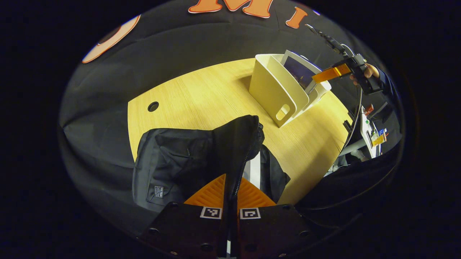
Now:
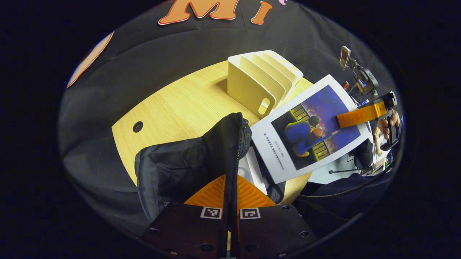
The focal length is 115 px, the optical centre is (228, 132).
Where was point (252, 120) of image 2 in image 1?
[268, 124]
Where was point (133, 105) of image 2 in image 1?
[153, 86]
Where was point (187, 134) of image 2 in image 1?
[199, 124]
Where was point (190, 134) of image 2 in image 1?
[201, 125]
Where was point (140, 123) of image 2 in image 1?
[156, 103]
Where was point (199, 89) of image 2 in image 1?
[221, 81]
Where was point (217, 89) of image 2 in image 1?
[239, 84]
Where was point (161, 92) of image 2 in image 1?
[184, 77]
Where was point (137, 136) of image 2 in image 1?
[150, 116]
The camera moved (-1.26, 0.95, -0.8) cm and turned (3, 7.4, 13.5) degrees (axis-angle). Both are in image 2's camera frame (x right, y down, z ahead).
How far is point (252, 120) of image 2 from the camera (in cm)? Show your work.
In image 1: (268, 124)
Lens distortion: small
With the camera's turn undone = (268, 124) rotated by (-3, -7.4, -13.5) degrees = (250, 123)
Shift in y = 123 − 120 = 3 px, too small to triangulate
Estimated depth ≈ 42.1 cm
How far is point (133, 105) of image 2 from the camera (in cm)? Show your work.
In image 1: (153, 86)
Lens distortion: too large to triangulate
Estimated depth ≈ 40.1 cm
